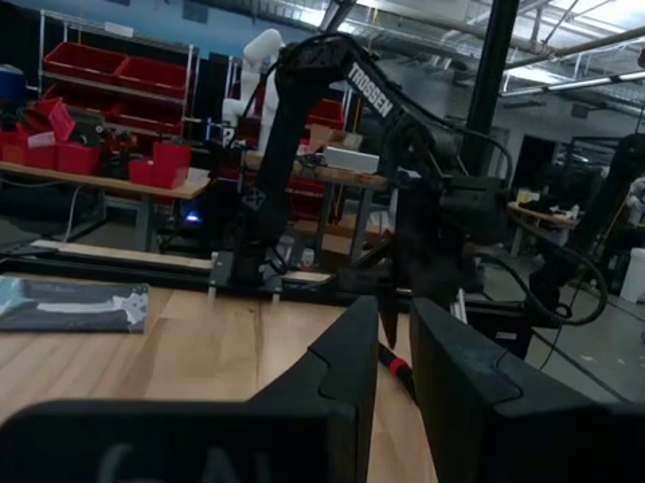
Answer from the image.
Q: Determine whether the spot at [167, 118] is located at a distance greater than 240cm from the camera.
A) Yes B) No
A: A
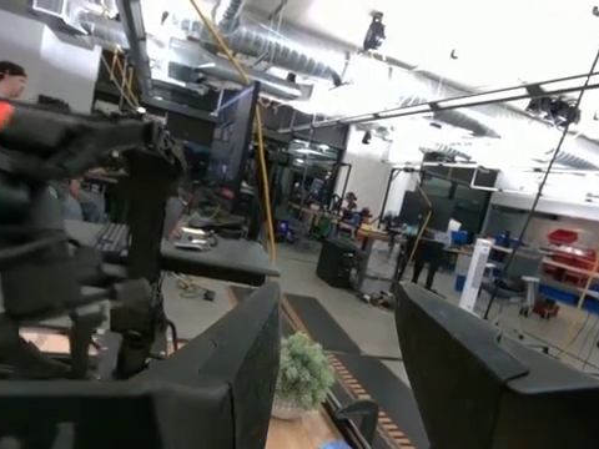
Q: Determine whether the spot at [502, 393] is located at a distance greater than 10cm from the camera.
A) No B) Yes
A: A
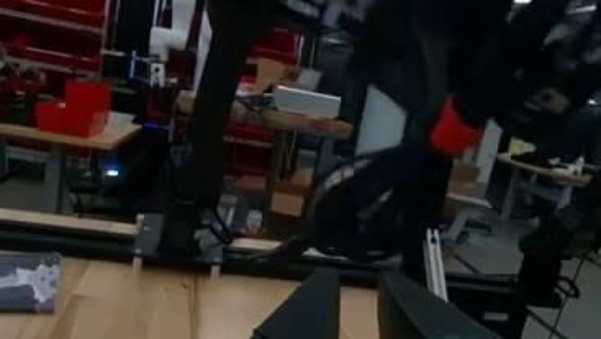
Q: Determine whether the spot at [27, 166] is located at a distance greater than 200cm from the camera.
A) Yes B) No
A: A
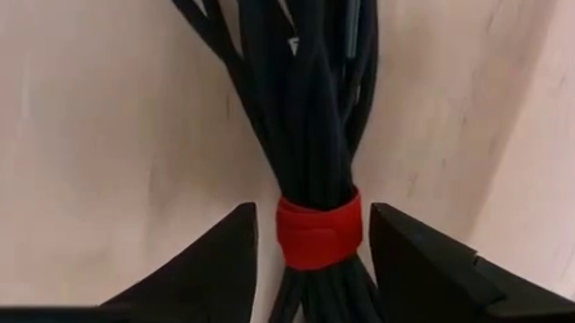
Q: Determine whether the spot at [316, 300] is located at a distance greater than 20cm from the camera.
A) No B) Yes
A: A
